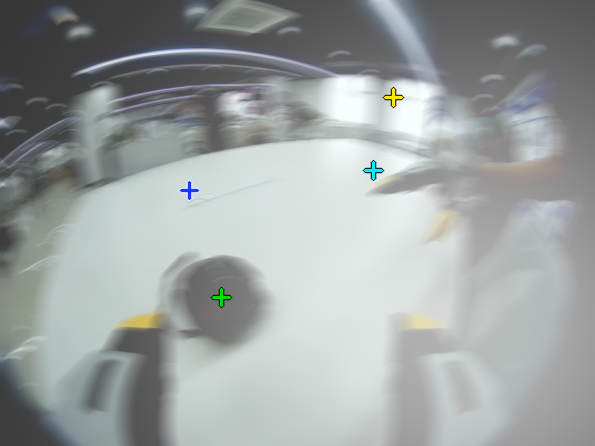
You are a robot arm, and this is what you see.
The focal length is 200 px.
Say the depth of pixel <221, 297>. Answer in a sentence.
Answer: Looking through the camera, pixel <221, 297> is about 0.164 meters away.
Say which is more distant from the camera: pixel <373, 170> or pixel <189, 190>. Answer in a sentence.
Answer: Between pixel <373, 170> and pixel <189, 190>, the greater distance from the camera belongs to pixel <373, 170>.
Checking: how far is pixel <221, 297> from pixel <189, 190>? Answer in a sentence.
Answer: The Euclidean distance from pixel <221, 297> to pixel <189, 190> measures 0.500 meters.
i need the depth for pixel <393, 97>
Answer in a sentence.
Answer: From the look of it, pixel <393, 97> is 4.350 meters from the camera.
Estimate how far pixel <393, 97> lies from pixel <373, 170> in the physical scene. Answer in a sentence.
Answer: Measured in 3D, the distance from pixel <373, 170> to pixel <393, 97> is 5.769 meters.
